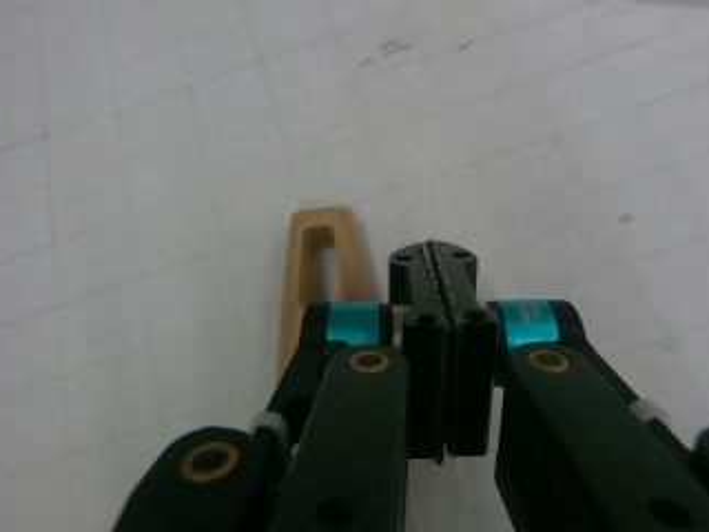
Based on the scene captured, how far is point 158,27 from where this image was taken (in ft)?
0.537

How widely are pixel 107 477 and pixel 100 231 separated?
0.215 ft

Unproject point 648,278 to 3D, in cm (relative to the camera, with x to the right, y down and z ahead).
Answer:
(6.9, 0.3, 11.0)

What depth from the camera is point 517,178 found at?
124 millimetres

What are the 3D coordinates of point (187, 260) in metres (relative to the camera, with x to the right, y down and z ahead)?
(-0.045, -0.002, 0.131)

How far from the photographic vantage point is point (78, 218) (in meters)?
0.142

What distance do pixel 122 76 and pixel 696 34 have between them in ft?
0.570

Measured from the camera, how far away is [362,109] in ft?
0.456

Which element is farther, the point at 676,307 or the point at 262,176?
the point at 262,176

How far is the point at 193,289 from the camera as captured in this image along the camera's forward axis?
0.128 meters

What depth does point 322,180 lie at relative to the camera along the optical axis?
0.133 metres

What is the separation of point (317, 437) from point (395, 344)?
0.026 m

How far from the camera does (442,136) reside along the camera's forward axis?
13.2 centimetres

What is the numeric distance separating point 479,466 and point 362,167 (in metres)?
0.080

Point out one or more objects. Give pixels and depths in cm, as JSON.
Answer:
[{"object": "handle", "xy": [317, 275], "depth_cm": 12.4}]

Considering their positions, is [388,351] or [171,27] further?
[171,27]

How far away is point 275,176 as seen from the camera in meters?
0.136
